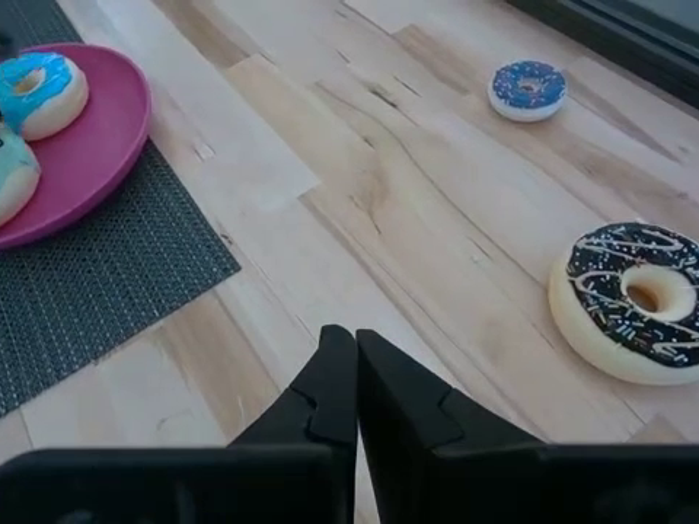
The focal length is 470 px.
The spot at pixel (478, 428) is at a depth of 6.4 cm.
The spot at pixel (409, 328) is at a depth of 25.8 cm.
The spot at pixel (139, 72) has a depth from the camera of 33.9 cm.
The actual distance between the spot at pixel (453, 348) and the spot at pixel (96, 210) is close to 24.3 cm.
